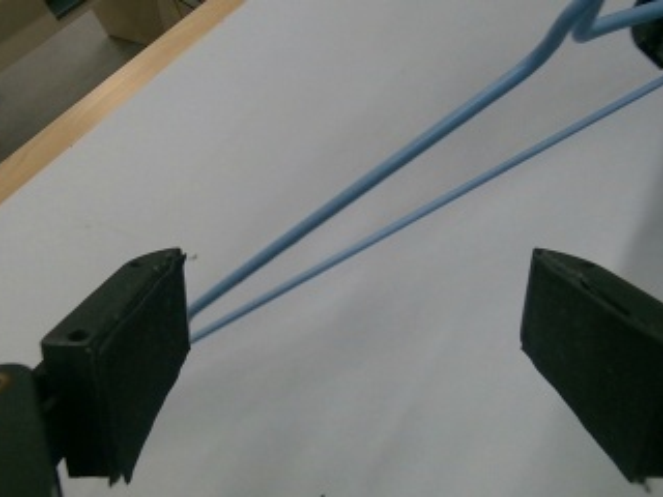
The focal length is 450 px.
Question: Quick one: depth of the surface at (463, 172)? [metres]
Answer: 0.281 m

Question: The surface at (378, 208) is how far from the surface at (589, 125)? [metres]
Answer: 0.140 m

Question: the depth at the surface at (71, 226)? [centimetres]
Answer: 31.9 cm

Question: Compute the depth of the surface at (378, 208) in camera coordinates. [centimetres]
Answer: 27.7 cm

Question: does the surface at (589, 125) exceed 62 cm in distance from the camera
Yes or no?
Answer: no

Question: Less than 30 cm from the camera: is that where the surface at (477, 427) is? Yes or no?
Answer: yes

